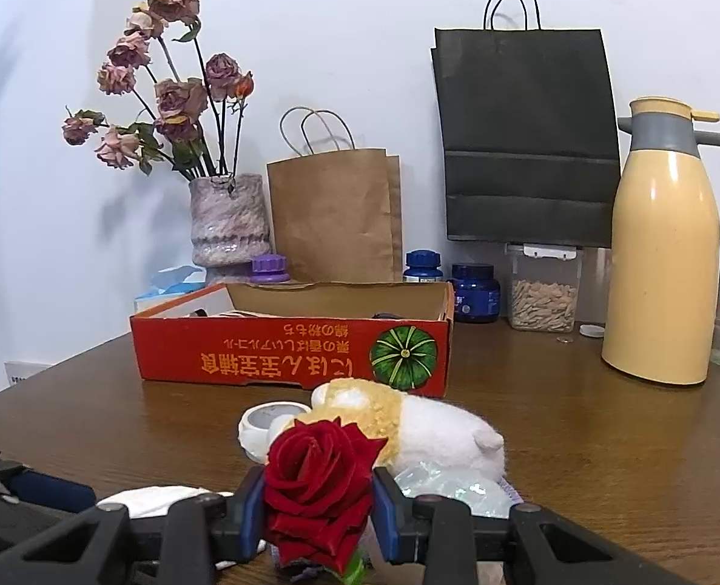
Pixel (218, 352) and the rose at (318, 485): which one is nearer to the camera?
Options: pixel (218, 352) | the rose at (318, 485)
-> the rose at (318, 485)
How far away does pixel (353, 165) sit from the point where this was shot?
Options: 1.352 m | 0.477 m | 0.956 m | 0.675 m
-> 0.675 m
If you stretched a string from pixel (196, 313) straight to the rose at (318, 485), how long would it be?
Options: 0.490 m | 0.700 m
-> 0.490 m
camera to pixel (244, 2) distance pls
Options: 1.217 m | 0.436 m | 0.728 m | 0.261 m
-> 0.728 m
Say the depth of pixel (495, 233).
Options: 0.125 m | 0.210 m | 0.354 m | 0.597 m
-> 0.597 m
